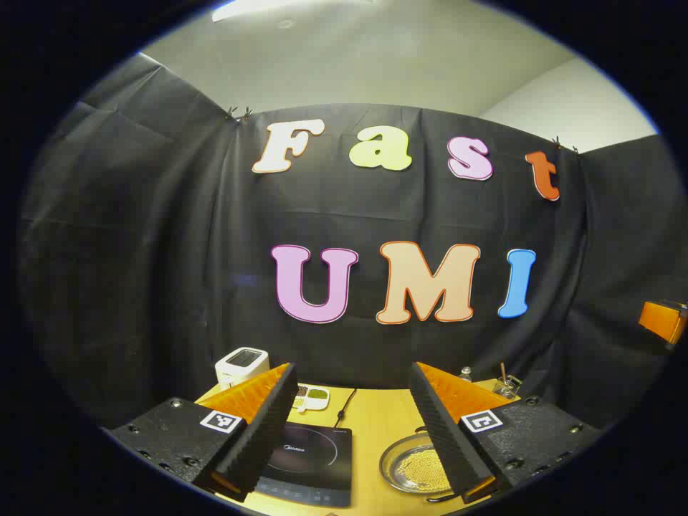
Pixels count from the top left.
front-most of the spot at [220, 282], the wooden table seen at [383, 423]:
the wooden table seen at [383, 423]
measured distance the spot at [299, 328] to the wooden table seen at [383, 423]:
44.7 cm
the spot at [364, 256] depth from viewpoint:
71.4 cm
